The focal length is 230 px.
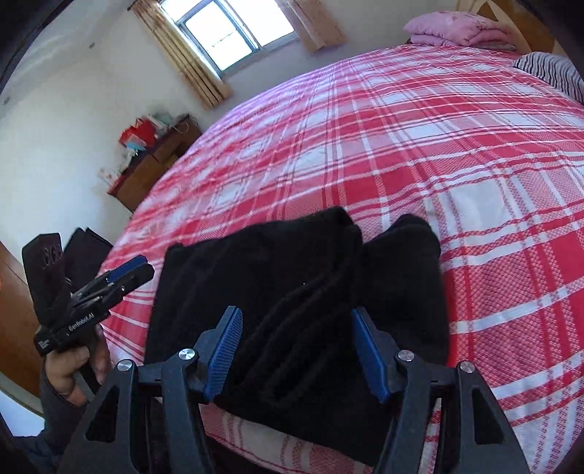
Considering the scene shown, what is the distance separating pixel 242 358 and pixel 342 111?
425 millimetres

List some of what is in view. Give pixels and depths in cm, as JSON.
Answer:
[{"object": "black pants", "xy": [303, 276], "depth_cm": 13.3}, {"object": "red plaid bed", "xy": [419, 146], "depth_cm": 20.4}, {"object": "wooden dresser", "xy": [154, 163], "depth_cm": 171.2}]

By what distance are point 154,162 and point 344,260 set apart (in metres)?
2.25

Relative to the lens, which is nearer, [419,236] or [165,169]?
[419,236]

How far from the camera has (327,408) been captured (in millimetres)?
91

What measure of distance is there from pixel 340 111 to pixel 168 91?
2.71 m

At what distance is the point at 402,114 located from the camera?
0.27m

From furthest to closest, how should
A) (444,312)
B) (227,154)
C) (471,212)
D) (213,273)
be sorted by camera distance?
(227,154) → (213,273) → (471,212) → (444,312)

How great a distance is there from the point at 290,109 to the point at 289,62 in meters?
1.75

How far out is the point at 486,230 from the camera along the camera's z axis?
0.11 m

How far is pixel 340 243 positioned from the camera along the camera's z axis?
128 mm

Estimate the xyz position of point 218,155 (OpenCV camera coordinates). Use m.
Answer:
(-0.217, -0.273, 0.576)

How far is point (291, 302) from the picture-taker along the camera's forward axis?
123mm

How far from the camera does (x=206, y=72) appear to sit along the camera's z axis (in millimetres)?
1625

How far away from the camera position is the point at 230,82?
1.79 meters

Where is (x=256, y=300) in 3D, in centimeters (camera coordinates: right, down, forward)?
(-2.4, 3.2, 14.3)

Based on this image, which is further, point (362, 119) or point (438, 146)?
point (362, 119)

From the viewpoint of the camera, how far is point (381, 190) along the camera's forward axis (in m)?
0.19
